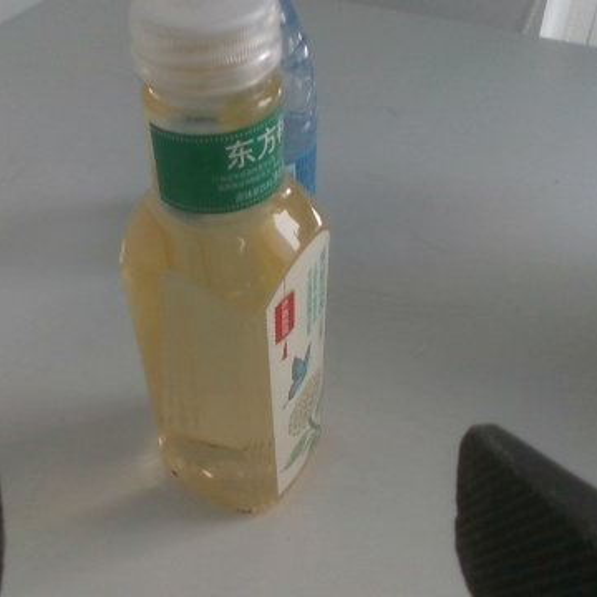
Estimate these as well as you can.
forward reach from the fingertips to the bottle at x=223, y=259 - 114mm
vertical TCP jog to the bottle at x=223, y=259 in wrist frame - Up by 2mm
